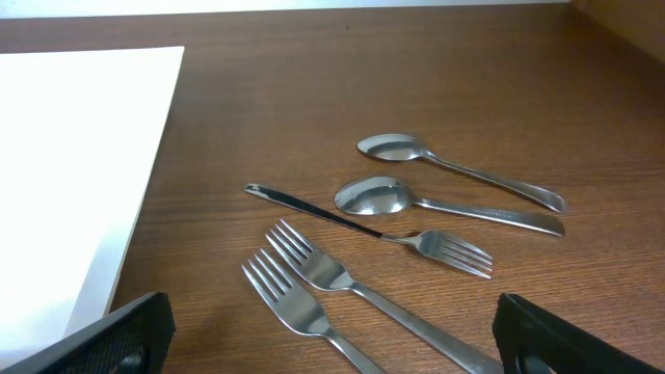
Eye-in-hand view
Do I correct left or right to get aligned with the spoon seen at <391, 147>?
right
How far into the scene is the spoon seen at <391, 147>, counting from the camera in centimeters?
32.9
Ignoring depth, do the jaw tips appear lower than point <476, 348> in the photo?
Nope.
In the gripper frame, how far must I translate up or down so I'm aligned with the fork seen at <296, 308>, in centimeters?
9.5 down
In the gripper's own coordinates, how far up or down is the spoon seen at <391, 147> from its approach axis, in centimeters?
3.1 down
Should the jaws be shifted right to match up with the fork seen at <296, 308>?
Nope.
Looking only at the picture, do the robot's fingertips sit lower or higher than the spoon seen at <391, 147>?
Lower.
